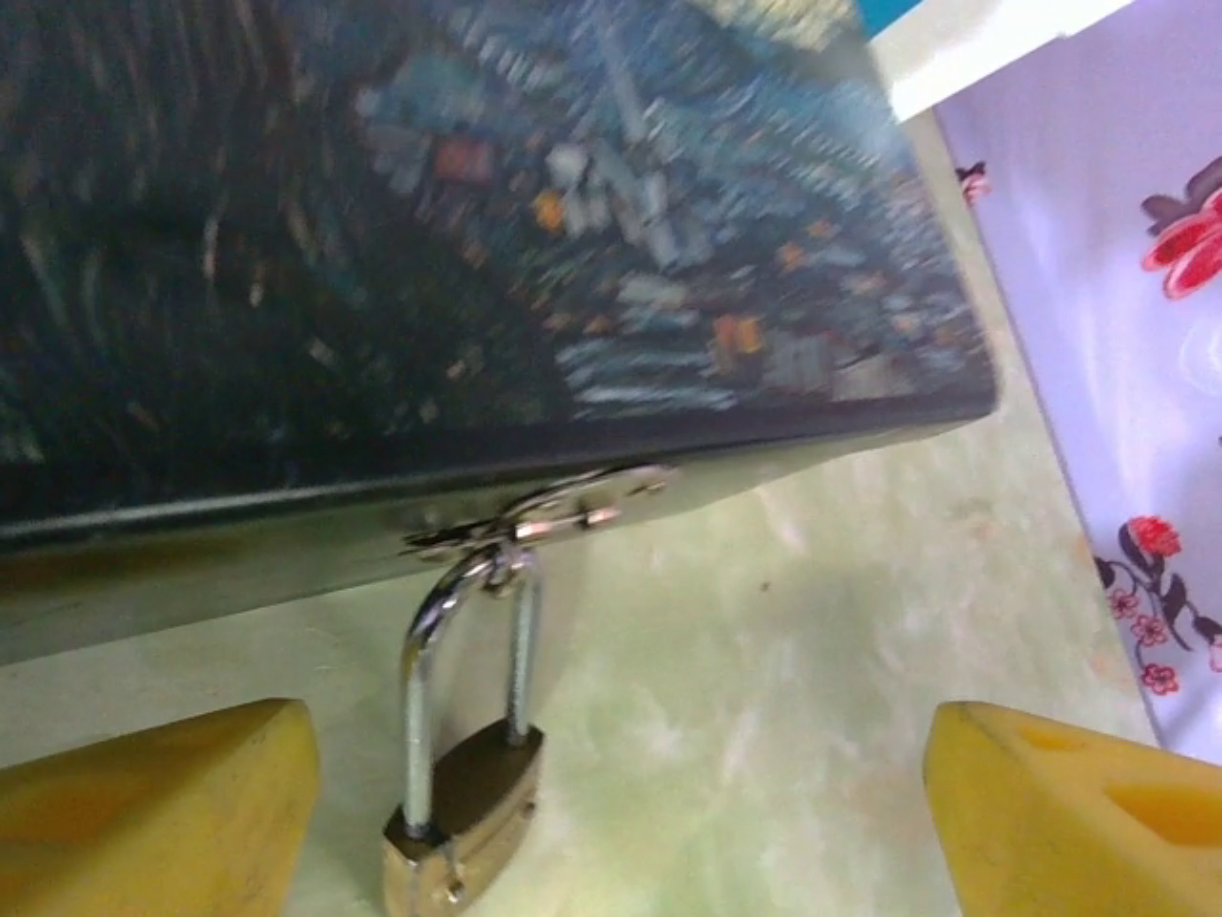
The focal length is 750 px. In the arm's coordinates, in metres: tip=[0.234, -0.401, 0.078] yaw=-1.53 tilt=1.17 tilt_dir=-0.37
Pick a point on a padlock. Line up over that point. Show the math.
Padlock: pixel (455, 830)
Spot straight below the gripper: (385, 736)
Offset right in the image ~ 0.001 m
Offset up in the image ~ -0.015 m
Image right, in the arm's axes = (cos(yaw), sin(yaw)) = (cos(-1.53), sin(-1.53)) = (0.041, -0.999)
Image up, in the arm's axes = (-sin(yaw), cos(yaw)) = (0.999, 0.041)
Move = offset right * image right + offset up * image up = 0.001 * (0.041, -0.999) + (-0.015) * (0.999, 0.041) = (-0.015, -0.002) m
Goal = tip + move = (0.234, -0.401) + (-0.015, -0.002) = (0.219, -0.403) m
Length of the move = sqrt((-0.015)**2 + (-0.002)**2) = 0.015 m
Lined up already (within 0.02 m)? 0.015 < 0.02, so yes
